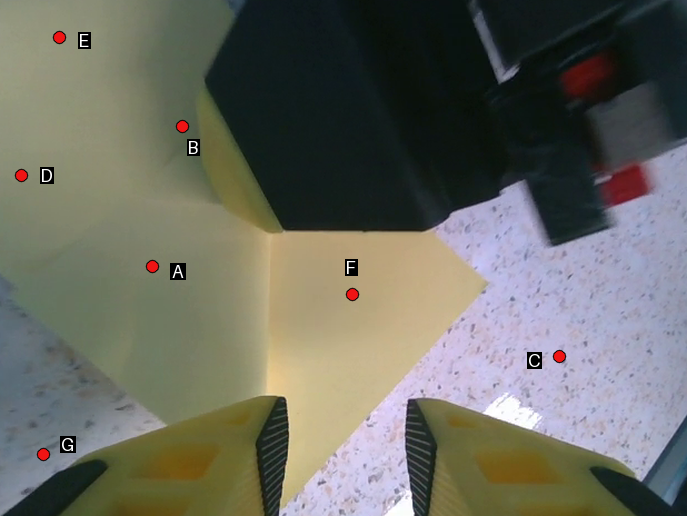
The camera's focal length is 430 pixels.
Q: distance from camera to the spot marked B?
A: Around 0.124 m
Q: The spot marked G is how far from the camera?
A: Around 0.108 m
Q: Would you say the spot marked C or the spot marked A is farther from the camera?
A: The spot marked C
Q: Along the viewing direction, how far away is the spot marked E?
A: Around 0.110 m
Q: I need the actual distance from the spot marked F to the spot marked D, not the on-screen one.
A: Around 0.101 m
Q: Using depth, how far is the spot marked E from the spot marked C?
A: Around 0.226 m
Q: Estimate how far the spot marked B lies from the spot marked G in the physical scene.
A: Around 0.094 m
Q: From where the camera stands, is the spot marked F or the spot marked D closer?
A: The spot marked D
